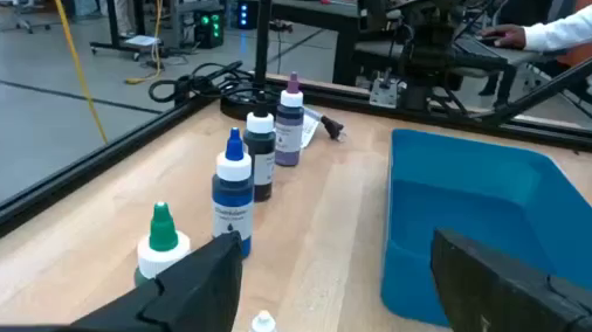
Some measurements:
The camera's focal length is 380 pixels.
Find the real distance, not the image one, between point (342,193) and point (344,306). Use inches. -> 7.1 inches.
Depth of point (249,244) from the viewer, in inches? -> 13.9 inches.
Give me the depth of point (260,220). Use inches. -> 16.0 inches.
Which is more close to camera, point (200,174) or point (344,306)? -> Point (344,306).
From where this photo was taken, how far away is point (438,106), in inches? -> 28.9 inches.
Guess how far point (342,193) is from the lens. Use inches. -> 18.5 inches.
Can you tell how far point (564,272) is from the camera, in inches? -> 13.7 inches.
